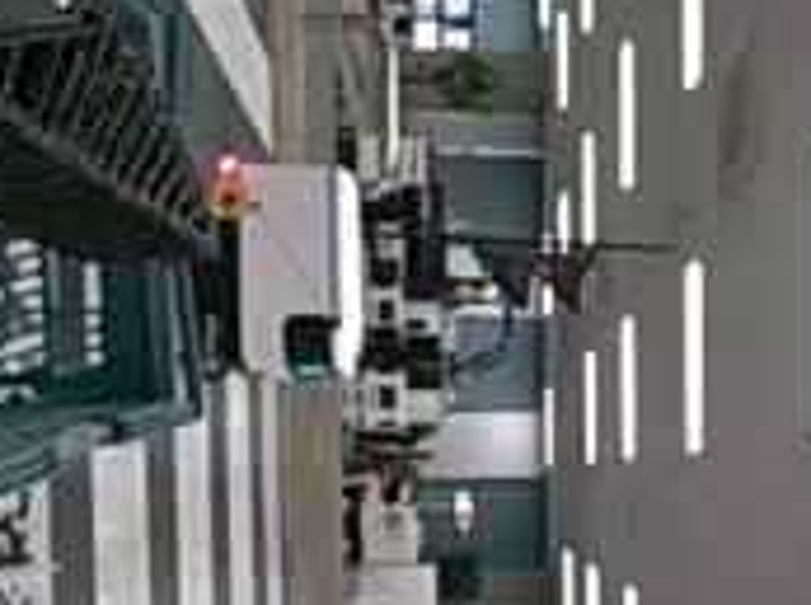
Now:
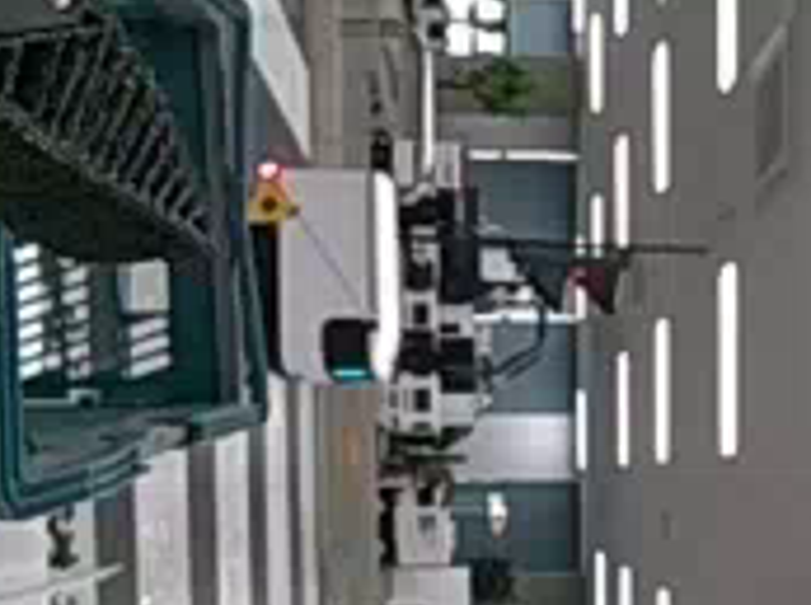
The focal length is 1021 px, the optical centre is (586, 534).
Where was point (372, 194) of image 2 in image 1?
[334, 190]
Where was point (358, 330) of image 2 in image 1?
[320, 327]
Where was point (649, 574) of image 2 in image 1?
[616, 571]
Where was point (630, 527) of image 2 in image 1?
[597, 524]
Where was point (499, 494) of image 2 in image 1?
[465, 492]
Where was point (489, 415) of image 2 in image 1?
[456, 412]
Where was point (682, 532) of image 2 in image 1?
[648, 529]
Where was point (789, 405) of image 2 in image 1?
[754, 403]
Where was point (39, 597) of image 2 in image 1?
out of view
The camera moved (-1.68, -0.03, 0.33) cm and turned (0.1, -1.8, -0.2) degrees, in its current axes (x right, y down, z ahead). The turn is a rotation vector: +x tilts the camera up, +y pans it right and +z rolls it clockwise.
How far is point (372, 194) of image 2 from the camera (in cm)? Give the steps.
Same point in image 1: (334, 190)
Lens distortion: small
Without the rotation = (334, 190) rotated by (-0.1, 1.8, 0.2) degrees = (369, 194)
Parallax in x = 369 - 372 = -3 px, too small to triangulate
Depth by eye ≈ 363.1 cm
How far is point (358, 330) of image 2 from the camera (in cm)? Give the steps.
Same point in image 1: (320, 327)
Lens distortion: small
Without the rotation = (320, 327) rotated by (-0.1, 1.8, 0.2) degrees = (355, 330)
Parallax in x = 355 - 358 = -3 px, too small to triangulate
Depth by eye ≈ 363.4 cm
